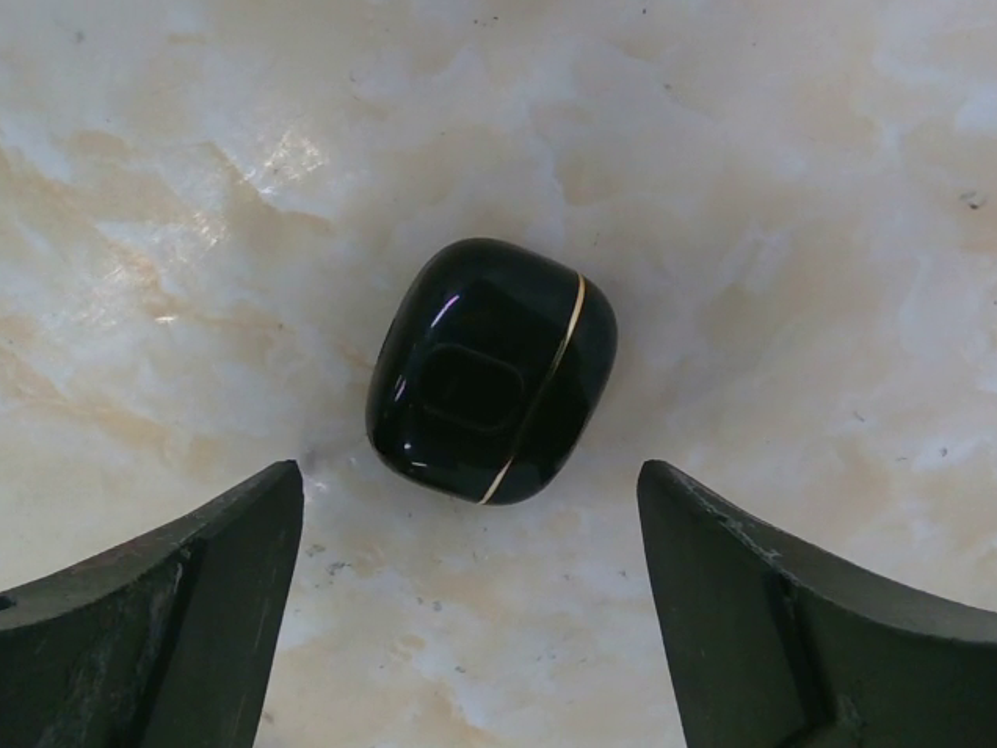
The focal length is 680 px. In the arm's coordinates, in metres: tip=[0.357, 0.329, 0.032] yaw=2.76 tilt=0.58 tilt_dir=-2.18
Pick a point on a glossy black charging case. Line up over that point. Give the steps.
Glossy black charging case: at (493, 370)
Going straight down, the gripper lands at: (469, 472)
Error right in the image: about 0.003 m
Error up in the image: about 0.026 m
Image right, in the arm's axes = (cos(yaw), sin(yaw)) = (cos(2.76), sin(2.76)) = (-0.928, 0.372)
Image up, in the arm's axes = (-sin(yaw), cos(yaw)) = (-0.372, -0.928)
Move = error right * image right + error up * image up = 0.003 * (-0.928, 0.372) + 0.026 * (-0.372, -0.928) = (-0.012, -0.023) m
New position = tip + move = (0.357, 0.329) + (-0.012, -0.023) = (0.345, 0.306) m
Length of the move = sqrt((-0.012)^2 + (-0.023)^2) = 0.026 m
Lined up already (within 0.02 m)? 0.026 >= 0.02, so no
